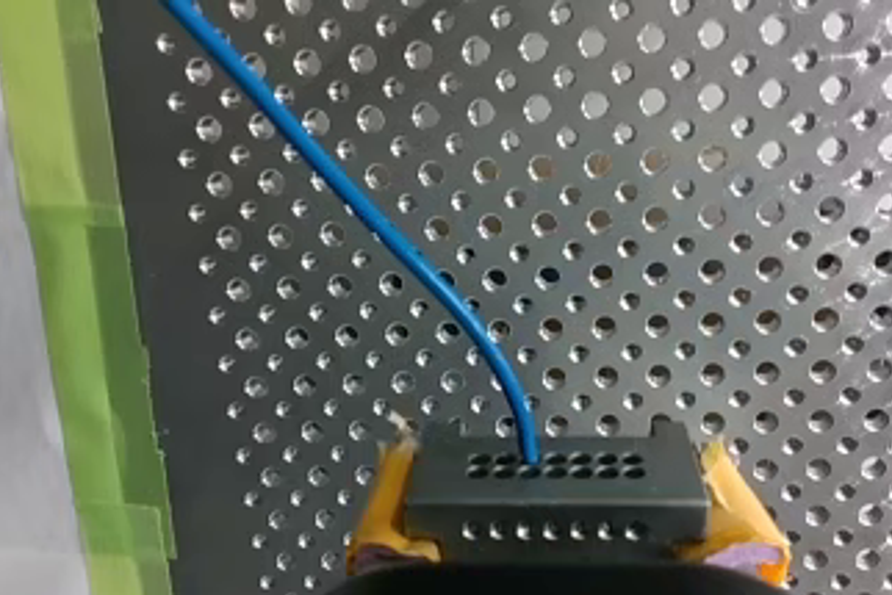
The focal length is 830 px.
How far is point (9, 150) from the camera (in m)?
0.314
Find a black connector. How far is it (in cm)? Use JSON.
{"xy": [558, 480], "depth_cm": 11.6}
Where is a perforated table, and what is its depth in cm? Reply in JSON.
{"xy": [846, 278], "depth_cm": 30.0}
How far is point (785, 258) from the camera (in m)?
0.300
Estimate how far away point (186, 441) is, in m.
0.346
